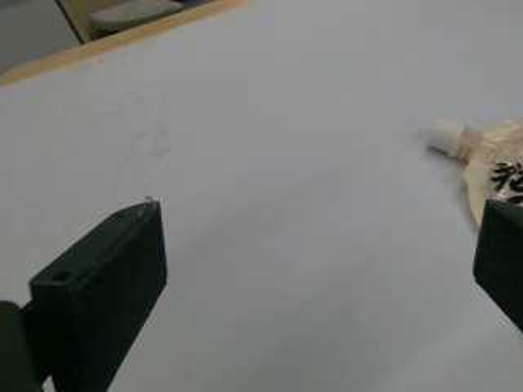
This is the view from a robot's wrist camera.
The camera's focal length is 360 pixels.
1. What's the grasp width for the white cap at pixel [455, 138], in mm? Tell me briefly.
Width-wise, the white cap at pixel [455, 138] comes in at 25 mm.
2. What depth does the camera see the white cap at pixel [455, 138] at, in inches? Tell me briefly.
The camera sees the white cap at pixel [455, 138] at a depth of 8.1 in.
